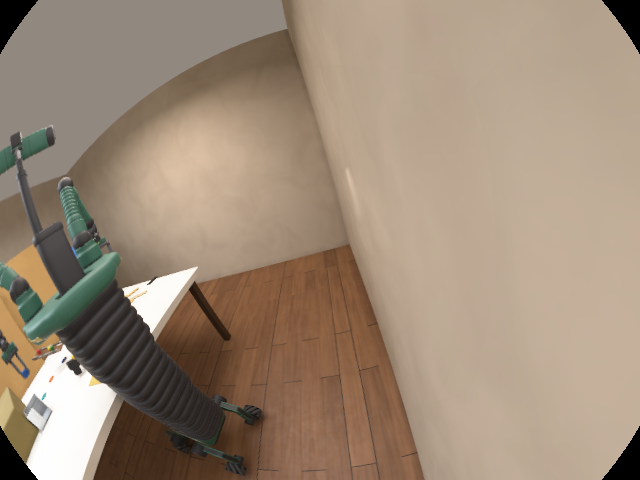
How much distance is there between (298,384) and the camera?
4.151 ft

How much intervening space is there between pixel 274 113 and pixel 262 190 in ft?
2.969

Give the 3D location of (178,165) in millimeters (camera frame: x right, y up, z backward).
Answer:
(-1771, 933, -2297)

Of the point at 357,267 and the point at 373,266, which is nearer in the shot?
the point at 373,266

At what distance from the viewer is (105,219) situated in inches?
97.78

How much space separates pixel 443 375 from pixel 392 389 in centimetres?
96.5

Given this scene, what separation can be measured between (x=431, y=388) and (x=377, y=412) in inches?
31.33

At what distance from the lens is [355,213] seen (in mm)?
1257

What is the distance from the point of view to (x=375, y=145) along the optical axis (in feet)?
1.511

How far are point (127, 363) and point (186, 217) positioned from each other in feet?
8.174

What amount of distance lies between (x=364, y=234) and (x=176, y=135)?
256.6 centimetres

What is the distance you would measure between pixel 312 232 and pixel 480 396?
2602mm

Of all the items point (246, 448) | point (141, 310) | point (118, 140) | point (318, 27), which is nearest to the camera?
point (318, 27)

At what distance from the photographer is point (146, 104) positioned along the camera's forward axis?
6.215 ft

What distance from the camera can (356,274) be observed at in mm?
2226

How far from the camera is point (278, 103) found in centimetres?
210.2

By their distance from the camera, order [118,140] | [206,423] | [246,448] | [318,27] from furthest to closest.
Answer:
[118,140] > [246,448] > [206,423] > [318,27]

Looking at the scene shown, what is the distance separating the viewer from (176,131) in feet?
6.942

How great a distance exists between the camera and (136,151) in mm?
2140

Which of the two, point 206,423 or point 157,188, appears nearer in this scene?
point 206,423

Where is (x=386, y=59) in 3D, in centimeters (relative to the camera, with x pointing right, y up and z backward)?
(9.5, 25.8, -23.6)

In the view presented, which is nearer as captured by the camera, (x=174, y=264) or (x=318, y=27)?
(x=318, y=27)

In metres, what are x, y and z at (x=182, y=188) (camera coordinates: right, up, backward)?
(-1.755, 0.657, -2.424)
